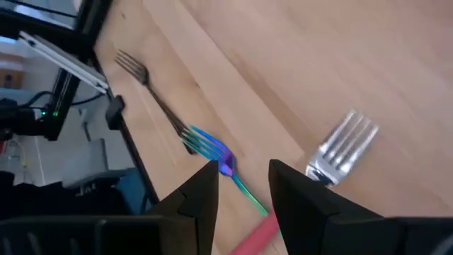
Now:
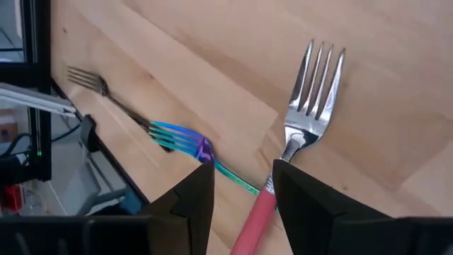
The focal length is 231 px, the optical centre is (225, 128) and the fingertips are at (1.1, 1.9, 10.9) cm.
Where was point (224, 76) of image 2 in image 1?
[264, 106]
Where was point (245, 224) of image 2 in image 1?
[246, 238]
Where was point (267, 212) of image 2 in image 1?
[269, 233]
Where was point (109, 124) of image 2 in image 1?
[137, 109]
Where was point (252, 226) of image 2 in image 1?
[250, 243]
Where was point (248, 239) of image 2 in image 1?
[244, 253]
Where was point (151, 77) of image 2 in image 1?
[196, 85]
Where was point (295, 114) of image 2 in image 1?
[320, 159]
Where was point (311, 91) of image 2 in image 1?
[339, 146]
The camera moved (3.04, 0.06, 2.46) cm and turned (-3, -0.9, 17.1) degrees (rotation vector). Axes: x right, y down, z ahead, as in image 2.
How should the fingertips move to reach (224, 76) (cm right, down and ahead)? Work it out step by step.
Same point in image 1: (264, 106)
Lens distortion: small
Without the rotation = (264, 106) rotated by (3, 0.9, -17.1) degrees = (258, 83)
Disparity in x = 258 - 224 = 34 px
Pixels from centre = 258 - 225 = 33 px
Depth = (focal length · move right - pixels from centre · move ahead) / disparity = (231 · 3.04 - 33 · 2.46) / 34 = (702.24 - 81.18) / 34 = 621.06 / 34 = 18.3 cm
Right of the camera = (x - centre x) · depth / focal length = (224 - 225) · 18.3 / 231 = -0.1 cm
Down from the camera = (y - centre y) · depth / focal length = (76 - 128) · 18.3 / 231 = -4.1 cm
Offset = (right, down, depth) - fingertips = (-0.1, -4.1, 18.3) - (1.1, 1.9, 10.9) = (-1.2, -6.0, 7.4) cm
Between the fingers? no
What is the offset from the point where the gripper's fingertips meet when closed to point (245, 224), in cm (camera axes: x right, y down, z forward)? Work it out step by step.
Same point in image 1: (246, 238)
Lens distortion: small
Without the rotation = (246, 238) rotated by (3, 0.9, -17.1) degrees = (278, 213)
Disparity in x = 278 - 245 = 33 px
Pixels from centre = 278 - 225 = 53 px
Depth = (focal length · move right - pixels from centre · move ahead) / disparity = (231 · 3.04 - 53 · 2.46) / 33 = (702.24 - 130.38) / 33 = 571.86 / 33 = 17.3 cm
Right of the camera = (x - centre x) · depth / focal length = (245 - 225) · 17.3 / 231 = 1.5 cm
Down from the camera = (y - centre y) · depth / focal length = (224 - 128) · 17.3 / 231 = 7.2 cm
Offset = (right, down, depth) - fingertips = (1.5, 7.2, 17.3) - (1.1, 1.9, 10.9) = (0.4, 5.3, 6.4) cm
Between the fingers? no
